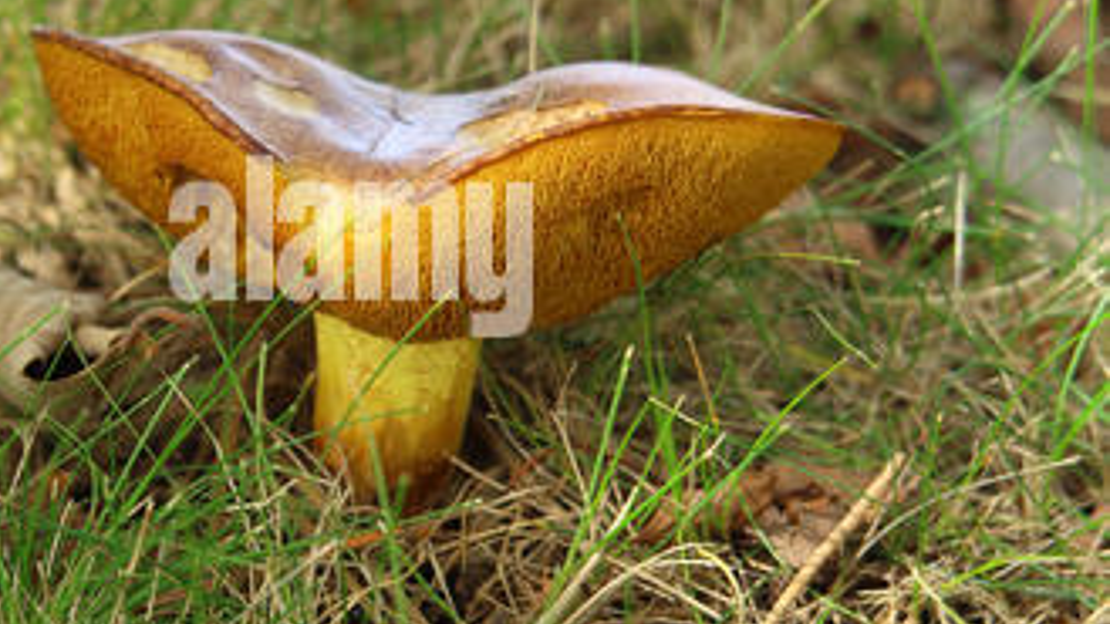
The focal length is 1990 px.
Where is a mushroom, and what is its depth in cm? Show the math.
Location: (420, 204)
Opposite edges: (82, 150), (818, 170)
Span in pixels = √((818 − 82)² + (170 − 150)²) = 736 px
Physical span ≈ 8.5 cm
Distance = focal length × physical span ÷ span in pixels = 1990 × 8.5 ÷ 736 = 23.0 cm
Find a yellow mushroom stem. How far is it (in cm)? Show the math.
Location: (393, 409)
Opposite edges: (339, 318), (433, 494)
Span in pixels = √((433 − 339)² + (494 − 318)²) = 200 px
Physical span ≈ 2.6 cm
Distance = focal length × physical span ÷ span in pixels = 1990 × 2.6 ÷ 200 = 25.9 cm
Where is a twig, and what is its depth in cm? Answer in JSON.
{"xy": [794, 595], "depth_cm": 24.4}
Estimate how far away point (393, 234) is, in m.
0.219
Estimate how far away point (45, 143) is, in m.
0.312
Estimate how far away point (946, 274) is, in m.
0.300
